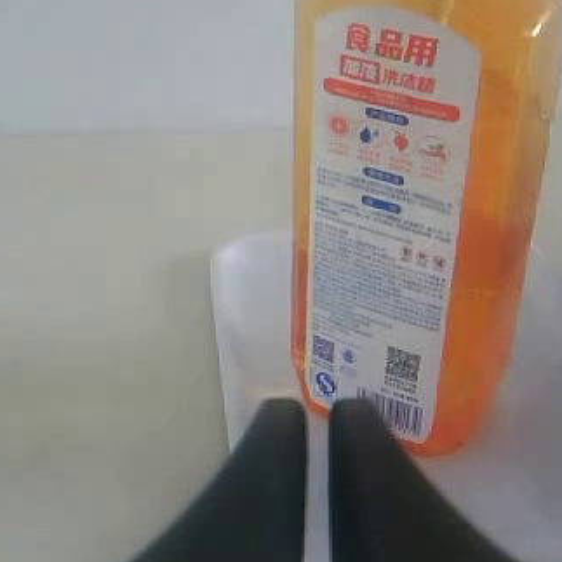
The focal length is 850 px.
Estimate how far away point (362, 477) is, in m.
0.088
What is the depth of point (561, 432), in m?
0.398
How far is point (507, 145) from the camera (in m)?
0.294
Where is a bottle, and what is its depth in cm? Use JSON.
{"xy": [430, 35], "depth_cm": 28.5}
